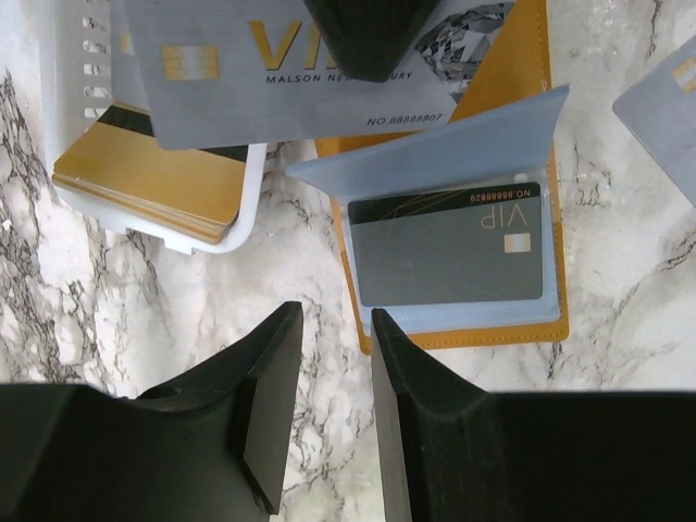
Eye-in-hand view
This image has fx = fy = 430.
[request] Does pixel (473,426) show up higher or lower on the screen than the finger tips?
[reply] lower
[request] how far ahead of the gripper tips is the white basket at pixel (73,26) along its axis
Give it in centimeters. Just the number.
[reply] 11.7
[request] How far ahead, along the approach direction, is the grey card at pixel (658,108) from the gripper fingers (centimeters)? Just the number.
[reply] 7.8
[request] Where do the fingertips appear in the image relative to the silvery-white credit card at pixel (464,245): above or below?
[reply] below
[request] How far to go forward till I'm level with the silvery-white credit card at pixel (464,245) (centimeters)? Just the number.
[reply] 5.1
